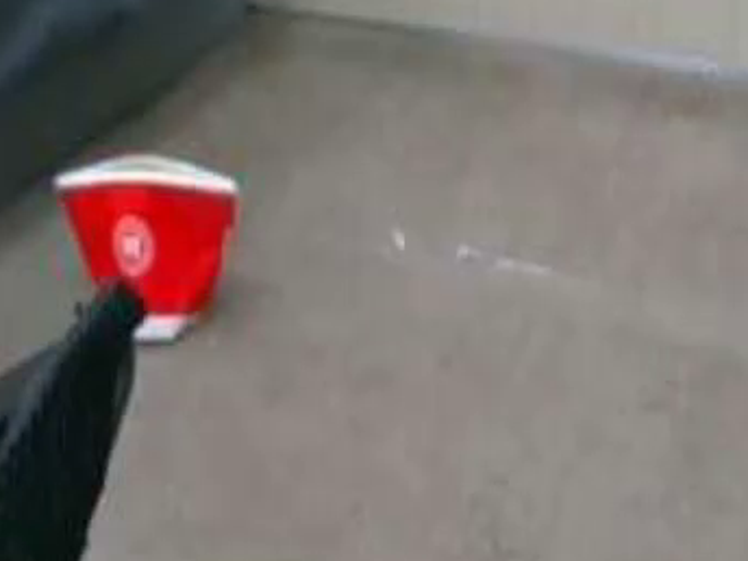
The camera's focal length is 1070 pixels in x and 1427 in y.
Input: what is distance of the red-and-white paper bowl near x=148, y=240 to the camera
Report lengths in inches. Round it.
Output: 34
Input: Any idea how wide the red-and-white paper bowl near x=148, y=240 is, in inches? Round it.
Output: 5
